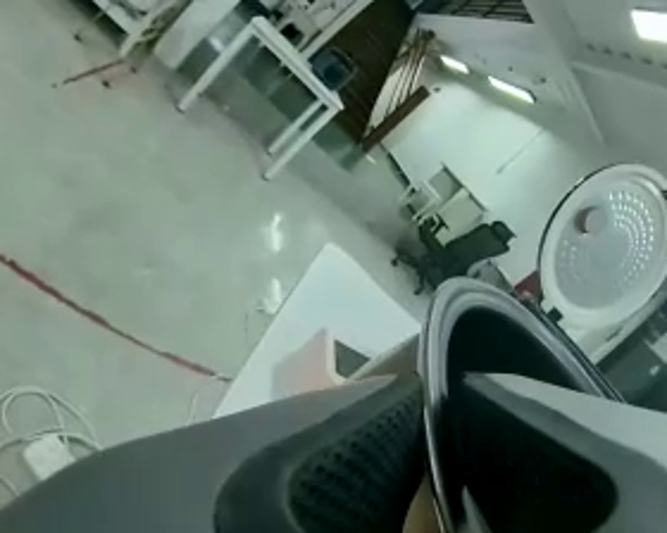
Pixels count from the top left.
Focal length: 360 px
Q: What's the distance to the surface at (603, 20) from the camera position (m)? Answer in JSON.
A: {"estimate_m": 1.89}
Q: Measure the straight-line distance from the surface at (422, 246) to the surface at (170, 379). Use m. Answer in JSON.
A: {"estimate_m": 2.75}
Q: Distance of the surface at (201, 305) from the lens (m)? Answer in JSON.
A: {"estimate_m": 1.41}
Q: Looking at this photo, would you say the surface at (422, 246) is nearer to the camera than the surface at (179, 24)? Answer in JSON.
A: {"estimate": false}
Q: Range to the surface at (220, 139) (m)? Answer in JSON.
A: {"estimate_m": 2.39}
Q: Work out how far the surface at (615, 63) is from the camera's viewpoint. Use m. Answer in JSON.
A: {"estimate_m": 2.05}
